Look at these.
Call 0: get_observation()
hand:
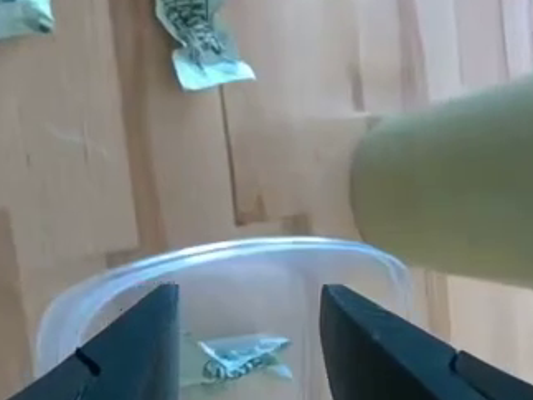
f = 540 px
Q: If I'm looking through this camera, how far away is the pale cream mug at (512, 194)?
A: 20.2 centimetres.
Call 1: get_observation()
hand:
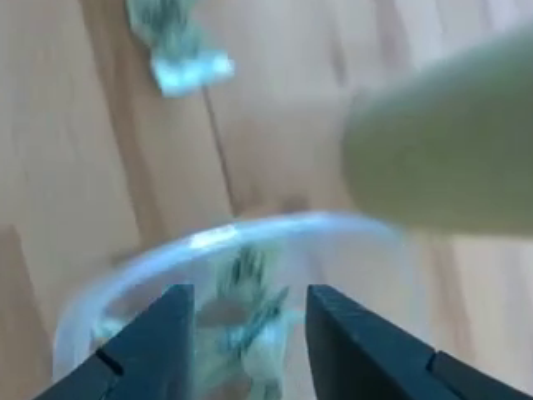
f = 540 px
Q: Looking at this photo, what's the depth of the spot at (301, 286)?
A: 24.7 centimetres.
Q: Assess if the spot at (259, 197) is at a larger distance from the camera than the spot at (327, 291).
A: Yes.
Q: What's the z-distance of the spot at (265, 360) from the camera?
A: 20.8 centimetres.
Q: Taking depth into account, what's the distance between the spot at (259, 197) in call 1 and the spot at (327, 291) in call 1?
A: 13.4 centimetres.
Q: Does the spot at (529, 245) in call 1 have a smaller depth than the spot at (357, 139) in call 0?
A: No.
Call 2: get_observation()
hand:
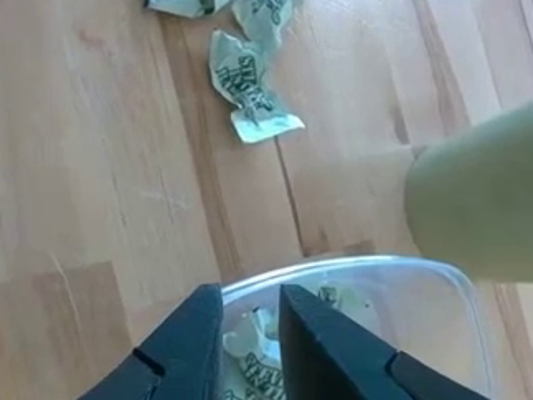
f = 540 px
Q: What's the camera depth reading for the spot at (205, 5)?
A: 23.0 centimetres.
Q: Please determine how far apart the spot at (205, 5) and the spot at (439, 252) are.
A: 16.4 centimetres.
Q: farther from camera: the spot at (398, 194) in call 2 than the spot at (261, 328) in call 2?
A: Yes.
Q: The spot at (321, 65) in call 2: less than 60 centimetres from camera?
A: Yes.
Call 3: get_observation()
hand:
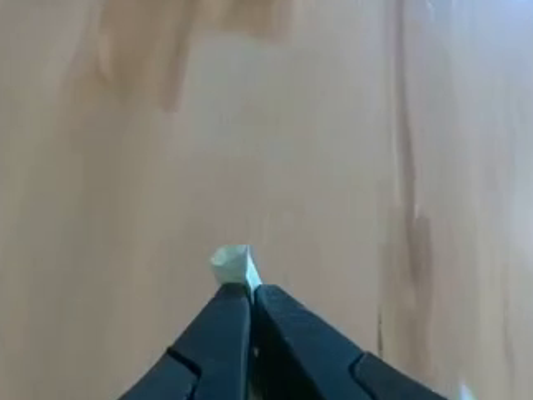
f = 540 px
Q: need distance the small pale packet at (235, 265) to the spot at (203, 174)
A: 9.7 centimetres.
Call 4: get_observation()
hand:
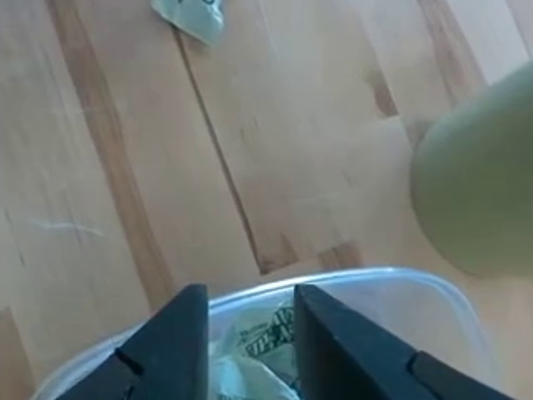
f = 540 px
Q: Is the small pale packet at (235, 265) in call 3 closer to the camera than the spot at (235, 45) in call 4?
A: Yes.
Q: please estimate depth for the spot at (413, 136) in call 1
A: 23.9 centimetres.
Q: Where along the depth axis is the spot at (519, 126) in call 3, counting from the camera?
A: 27.1 centimetres.
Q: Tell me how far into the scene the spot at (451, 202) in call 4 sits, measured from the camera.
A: 21.3 centimetres.
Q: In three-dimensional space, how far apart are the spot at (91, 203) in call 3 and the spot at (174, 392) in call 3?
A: 12.9 centimetres.
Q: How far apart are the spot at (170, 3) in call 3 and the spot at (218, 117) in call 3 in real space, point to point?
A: 5.9 centimetres.
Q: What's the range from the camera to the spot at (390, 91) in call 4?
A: 24.3 centimetres.
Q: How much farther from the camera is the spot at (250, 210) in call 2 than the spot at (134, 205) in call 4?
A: 4.5 centimetres.
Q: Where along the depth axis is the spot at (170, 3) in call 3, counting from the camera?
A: 23.1 centimetres.
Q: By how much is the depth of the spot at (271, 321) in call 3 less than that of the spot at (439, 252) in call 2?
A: 19.0 centimetres.
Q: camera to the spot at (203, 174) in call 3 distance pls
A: 20.0 centimetres.
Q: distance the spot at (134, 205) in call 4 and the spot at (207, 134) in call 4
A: 4.0 centimetres.
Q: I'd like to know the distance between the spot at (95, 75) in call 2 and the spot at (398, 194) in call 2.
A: 16.2 centimetres.
